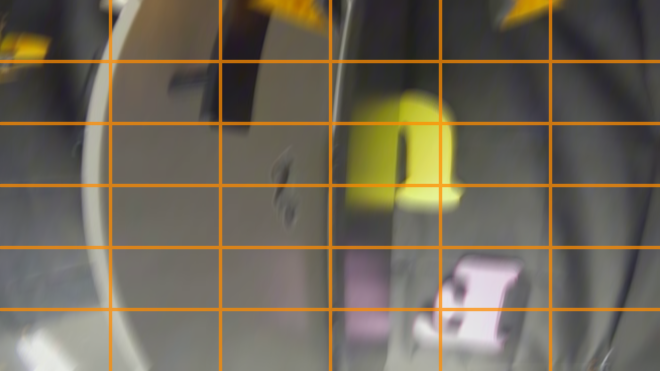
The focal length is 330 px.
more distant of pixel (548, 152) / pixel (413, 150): pixel (413, 150)
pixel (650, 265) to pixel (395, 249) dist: 704mm
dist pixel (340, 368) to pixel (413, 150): 596mm
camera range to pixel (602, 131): 527mm
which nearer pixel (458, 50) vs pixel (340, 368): pixel (340, 368)
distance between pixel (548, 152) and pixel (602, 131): 151mm
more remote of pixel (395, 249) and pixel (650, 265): pixel (395, 249)
